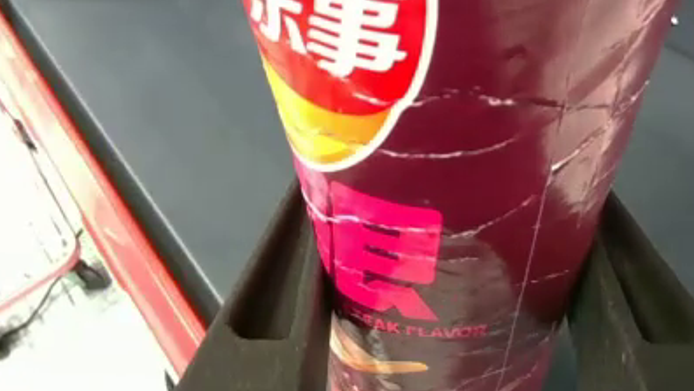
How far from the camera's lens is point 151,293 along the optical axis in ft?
0.856

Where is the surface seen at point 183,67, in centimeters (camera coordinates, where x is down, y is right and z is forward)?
(-7.4, -9.3, 34.1)

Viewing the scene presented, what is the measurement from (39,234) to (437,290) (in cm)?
148.0

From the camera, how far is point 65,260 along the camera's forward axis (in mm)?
1335

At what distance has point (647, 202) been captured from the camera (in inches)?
10.04

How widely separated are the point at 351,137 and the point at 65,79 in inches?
12.48

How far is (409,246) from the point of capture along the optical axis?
0.266ft

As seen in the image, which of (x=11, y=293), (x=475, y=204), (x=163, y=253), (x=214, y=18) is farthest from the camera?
(x=11, y=293)

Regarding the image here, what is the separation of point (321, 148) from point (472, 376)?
54mm

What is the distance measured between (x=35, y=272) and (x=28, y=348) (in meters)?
0.164

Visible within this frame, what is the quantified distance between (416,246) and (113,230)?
0.238 m

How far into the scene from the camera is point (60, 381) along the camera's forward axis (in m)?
1.274

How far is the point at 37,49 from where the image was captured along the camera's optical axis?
375 mm

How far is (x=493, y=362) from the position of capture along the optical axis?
10.2 cm

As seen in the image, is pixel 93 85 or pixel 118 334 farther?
pixel 118 334

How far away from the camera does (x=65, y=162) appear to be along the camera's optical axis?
0.324 meters

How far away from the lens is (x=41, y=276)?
51.58 inches

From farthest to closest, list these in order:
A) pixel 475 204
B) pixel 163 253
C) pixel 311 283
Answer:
pixel 163 253 > pixel 311 283 > pixel 475 204

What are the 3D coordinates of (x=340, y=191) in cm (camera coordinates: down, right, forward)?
(0.0, -0.1, 8.0)

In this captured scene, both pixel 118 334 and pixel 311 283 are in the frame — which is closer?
pixel 311 283

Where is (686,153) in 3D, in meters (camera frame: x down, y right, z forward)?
(-0.021, 0.168, 0.273)

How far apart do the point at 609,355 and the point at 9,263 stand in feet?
4.918

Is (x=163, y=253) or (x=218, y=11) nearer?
(x=163, y=253)
